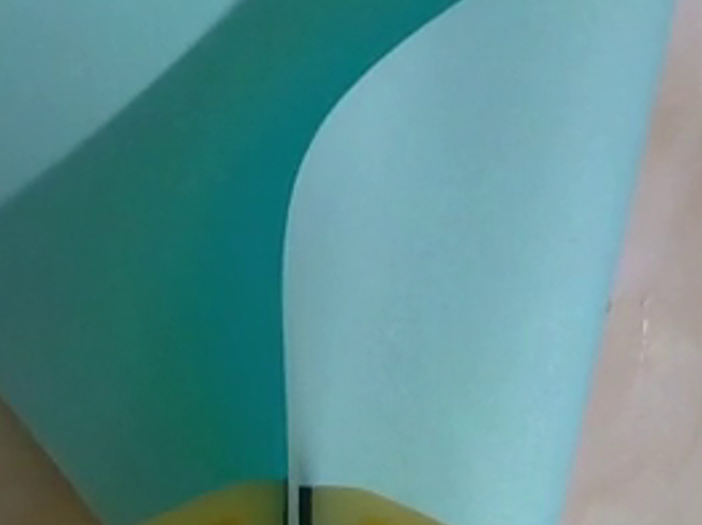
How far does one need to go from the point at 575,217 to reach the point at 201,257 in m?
0.04

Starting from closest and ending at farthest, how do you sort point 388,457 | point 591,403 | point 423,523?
point 423,523 → point 388,457 → point 591,403

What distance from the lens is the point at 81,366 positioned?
0.295ft

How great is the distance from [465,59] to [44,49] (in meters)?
0.04

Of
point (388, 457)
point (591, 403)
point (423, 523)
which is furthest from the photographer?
point (591, 403)

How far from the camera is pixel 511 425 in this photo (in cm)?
12.0

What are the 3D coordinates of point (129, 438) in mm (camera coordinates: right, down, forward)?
(-20, 16, 94)

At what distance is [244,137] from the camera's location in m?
0.09

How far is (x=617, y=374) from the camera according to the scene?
0.14m

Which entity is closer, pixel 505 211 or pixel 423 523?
pixel 423 523

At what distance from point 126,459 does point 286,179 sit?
0.03 meters

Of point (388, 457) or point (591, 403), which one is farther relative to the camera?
point (591, 403)

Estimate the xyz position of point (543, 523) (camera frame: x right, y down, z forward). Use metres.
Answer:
(0.023, 0.031, 0.132)

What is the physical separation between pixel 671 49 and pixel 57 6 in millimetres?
80

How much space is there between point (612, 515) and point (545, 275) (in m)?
0.04

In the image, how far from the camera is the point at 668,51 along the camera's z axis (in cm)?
12.9

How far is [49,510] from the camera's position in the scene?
92mm

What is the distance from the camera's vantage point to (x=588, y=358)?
0.13 meters

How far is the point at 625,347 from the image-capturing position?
138mm

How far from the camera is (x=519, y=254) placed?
0.376ft

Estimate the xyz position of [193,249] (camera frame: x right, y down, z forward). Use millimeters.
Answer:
(-14, -1, 94)

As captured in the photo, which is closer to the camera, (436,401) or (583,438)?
(436,401)
